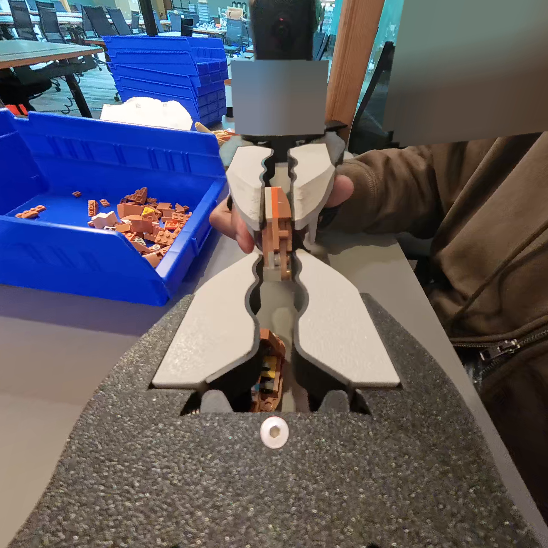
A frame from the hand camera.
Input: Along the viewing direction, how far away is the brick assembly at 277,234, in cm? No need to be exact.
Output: Roughly 12cm.
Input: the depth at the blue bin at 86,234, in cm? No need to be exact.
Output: 16cm.
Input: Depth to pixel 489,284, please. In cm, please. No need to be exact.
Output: About 22cm.
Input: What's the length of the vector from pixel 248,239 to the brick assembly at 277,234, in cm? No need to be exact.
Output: Looks like 6cm.
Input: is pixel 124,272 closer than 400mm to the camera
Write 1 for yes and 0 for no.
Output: 1
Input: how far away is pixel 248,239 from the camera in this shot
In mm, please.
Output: That's 176mm.
